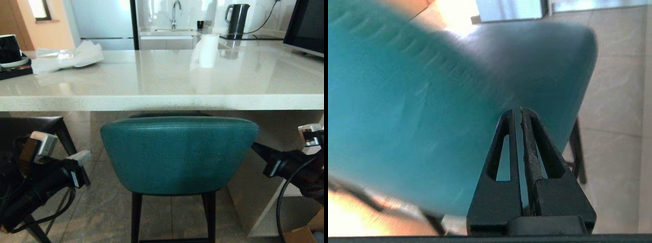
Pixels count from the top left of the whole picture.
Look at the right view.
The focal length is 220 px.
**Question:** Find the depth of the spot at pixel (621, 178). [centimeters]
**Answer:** 75.4

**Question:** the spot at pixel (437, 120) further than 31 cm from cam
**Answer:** Nope

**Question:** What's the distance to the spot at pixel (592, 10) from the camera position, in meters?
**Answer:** 1.677

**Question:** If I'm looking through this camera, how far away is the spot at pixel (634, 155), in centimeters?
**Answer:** 79.7

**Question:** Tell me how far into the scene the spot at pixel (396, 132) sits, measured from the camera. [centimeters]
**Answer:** 13.7

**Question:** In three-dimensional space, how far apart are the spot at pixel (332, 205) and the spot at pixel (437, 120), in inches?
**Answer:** 51.5

